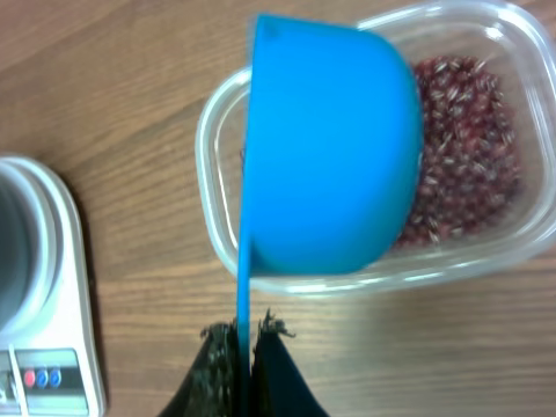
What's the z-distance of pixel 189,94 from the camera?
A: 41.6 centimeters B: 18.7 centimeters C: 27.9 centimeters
C
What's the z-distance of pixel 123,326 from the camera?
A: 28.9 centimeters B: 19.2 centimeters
A
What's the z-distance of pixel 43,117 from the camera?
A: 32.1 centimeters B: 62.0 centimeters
A
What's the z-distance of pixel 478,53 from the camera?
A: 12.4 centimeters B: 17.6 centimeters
B
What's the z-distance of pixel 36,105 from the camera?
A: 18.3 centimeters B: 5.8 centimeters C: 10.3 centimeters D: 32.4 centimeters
D
